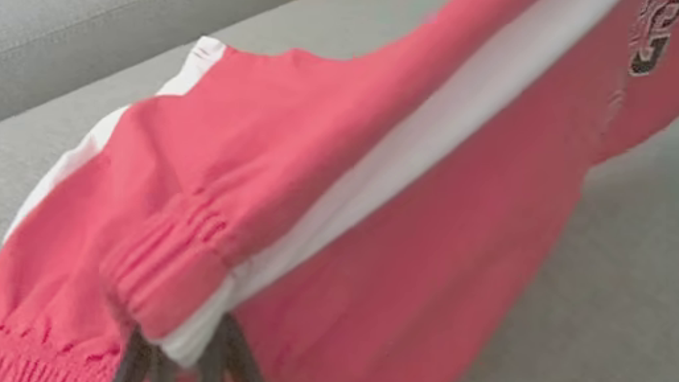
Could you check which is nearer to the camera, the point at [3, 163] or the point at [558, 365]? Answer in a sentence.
For the point at [3, 163] versus the point at [558, 365], closer to the camera is the point at [558, 365].
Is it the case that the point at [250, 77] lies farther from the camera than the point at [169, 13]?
No
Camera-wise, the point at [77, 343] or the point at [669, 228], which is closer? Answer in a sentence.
Of the point at [77, 343] and the point at [669, 228], the camera is closer to the point at [77, 343].
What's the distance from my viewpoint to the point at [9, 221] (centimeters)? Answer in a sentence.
The distance from the camera to the point at [9, 221] comes out to 28.0 cm.
